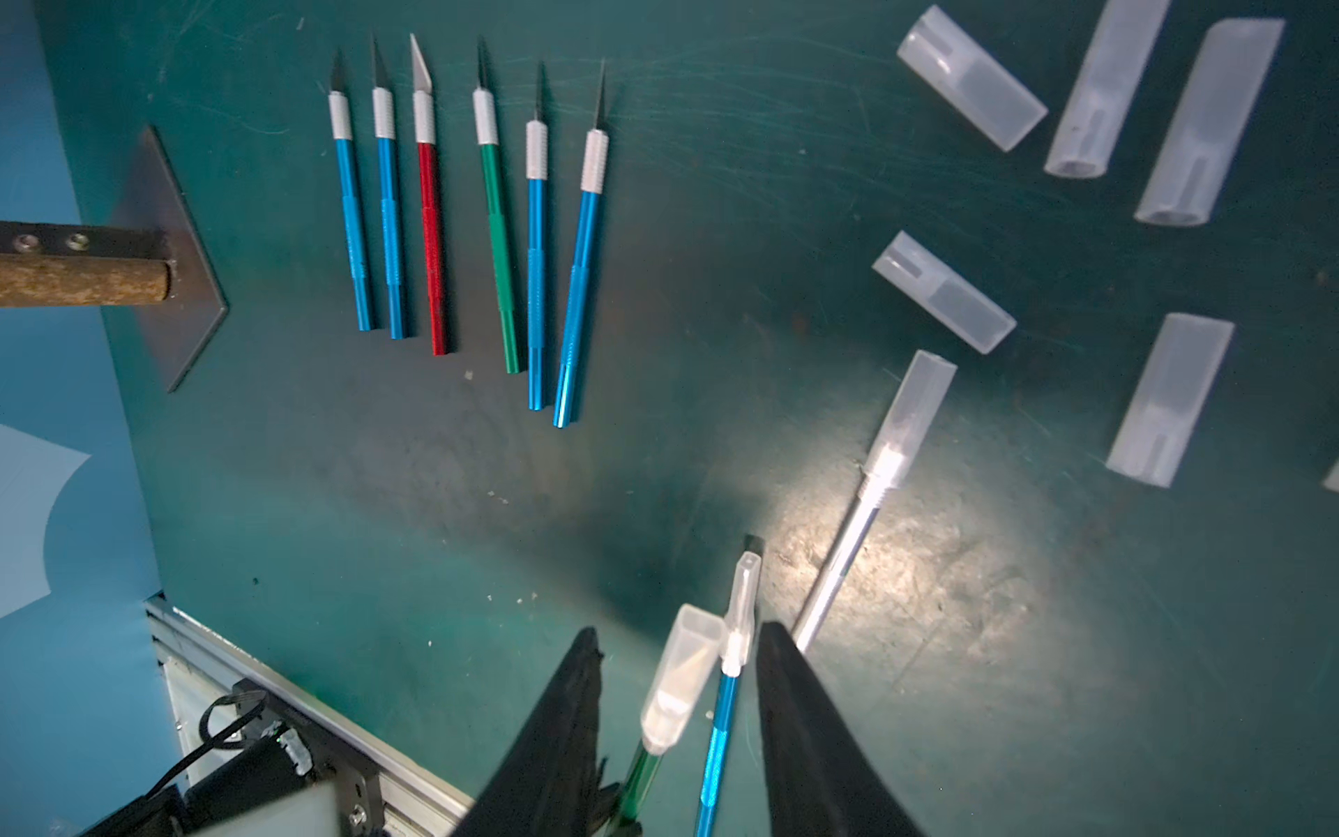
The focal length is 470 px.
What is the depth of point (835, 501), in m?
0.17
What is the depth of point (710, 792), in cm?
21.1
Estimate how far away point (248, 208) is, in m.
0.30
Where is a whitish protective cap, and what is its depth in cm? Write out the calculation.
Position in the image: (750, 562)
Endpoints: (733, 676), (747, 552)
Size in pixels = √((747 - 733)² + (676 - 552)²) = 125 px
Real size ≈ 5.2 cm
Distance from the camera = focal length × real size / size in pixels = 470 × 5.2 / 125 = 19.6 cm
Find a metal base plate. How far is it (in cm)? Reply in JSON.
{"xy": [178, 323], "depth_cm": 37.2}
